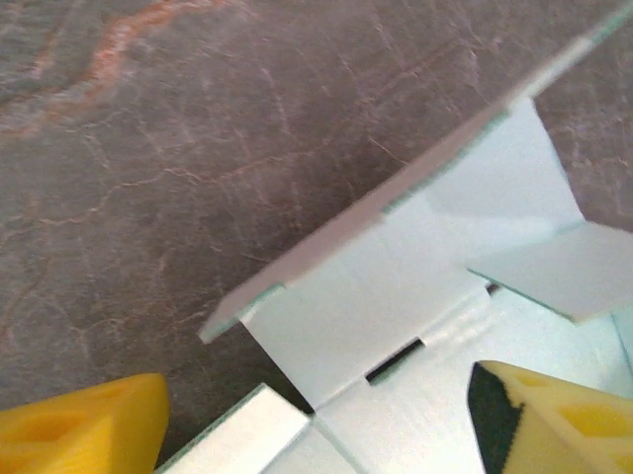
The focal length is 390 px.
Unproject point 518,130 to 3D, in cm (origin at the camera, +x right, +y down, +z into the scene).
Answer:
(5.7, -3.0, 10.7)

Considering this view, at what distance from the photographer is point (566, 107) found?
163 mm

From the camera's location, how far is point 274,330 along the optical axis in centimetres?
11.4

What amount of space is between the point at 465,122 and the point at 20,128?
14.7 cm

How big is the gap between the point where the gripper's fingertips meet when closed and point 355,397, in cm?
3.2

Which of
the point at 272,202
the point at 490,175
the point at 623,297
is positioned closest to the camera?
the point at 623,297

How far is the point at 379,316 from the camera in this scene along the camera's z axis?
0.376 feet

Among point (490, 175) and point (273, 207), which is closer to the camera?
point (490, 175)

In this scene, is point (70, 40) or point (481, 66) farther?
point (481, 66)

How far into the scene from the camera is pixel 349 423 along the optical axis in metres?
0.12

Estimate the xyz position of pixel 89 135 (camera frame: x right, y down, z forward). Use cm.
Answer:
(-6.5, -3.0, 11.3)

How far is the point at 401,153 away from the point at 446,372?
77 mm

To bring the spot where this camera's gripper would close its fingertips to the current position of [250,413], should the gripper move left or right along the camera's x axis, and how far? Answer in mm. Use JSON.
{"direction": "left", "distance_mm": 18}

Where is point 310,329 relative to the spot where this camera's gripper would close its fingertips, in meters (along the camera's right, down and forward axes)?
(-0.002, -0.008, 0.021)

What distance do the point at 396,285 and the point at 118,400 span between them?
75mm

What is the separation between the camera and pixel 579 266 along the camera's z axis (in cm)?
9.6

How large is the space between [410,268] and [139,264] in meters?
0.08

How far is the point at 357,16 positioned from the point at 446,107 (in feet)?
0.15

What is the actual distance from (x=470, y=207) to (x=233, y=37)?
9.0cm

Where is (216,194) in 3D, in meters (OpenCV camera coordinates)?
(-0.030, -0.014, 0.124)

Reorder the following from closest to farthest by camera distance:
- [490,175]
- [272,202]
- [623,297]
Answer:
1. [623,297]
2. [490,175]
3. [272,202]

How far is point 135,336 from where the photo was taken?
0.394ft

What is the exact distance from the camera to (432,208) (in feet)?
0.36

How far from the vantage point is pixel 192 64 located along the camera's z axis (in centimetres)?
12.0

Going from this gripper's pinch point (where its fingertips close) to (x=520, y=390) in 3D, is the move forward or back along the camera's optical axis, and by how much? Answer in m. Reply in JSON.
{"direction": "back", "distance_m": 0.020}

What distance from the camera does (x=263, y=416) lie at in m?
0.11

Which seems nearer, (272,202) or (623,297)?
(623,297)
